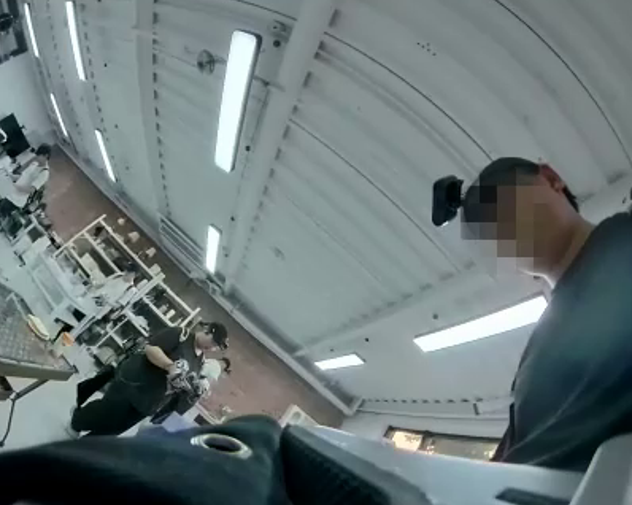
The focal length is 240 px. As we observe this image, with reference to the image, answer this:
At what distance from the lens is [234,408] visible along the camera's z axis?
361.3 cm

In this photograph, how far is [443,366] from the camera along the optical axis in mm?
2675

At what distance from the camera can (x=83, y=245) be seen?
3.543 meters

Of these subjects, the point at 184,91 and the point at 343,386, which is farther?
the point at 343,386

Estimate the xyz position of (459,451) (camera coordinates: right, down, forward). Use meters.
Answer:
(2.222, 2.692, 2.501)

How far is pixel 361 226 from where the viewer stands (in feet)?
7.555

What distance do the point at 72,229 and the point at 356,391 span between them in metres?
7.154

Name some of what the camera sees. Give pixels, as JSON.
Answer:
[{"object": "metal eyelet", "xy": [221, 443]}]

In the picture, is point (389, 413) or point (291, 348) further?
point (291, 348)

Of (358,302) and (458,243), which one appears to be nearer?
(458,243)

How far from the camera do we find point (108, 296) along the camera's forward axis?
2.098 meters

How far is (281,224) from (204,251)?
7.522 feet

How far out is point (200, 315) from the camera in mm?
4239

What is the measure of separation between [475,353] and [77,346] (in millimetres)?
4772

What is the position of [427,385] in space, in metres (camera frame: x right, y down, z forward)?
(1.725, 1.865, 3.084)

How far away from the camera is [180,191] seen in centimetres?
369.4

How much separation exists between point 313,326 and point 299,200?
233.6 cm

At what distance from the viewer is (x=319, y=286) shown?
10.633 feet
